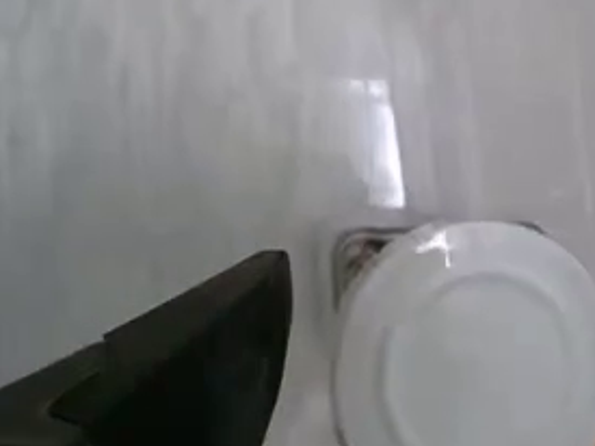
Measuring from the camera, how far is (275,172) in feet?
0.704

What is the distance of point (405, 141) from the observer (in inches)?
8.47

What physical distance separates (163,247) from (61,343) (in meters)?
0.037

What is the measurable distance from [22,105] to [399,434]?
0.508ft

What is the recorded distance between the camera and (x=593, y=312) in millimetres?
104

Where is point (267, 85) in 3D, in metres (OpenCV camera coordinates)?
(-0.008, -0.041, 0.214)

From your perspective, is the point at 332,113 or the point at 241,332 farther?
the point at 332,113

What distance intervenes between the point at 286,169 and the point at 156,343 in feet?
0.457

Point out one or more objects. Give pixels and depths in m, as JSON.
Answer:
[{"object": "white-lidded jar", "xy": [474, 369], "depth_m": 0.105}]

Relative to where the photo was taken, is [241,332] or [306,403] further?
[306,403]

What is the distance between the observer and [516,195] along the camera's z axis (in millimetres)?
216

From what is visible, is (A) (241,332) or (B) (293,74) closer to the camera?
(A) (241,332)

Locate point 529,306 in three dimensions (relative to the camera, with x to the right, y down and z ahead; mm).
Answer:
(35, 13, 104)

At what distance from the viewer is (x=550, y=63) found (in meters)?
0.215

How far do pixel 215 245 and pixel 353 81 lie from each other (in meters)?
0.064

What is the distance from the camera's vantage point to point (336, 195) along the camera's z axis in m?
0.215

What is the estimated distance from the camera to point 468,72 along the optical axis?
215 millimetres

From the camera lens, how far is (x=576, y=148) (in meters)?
0.216
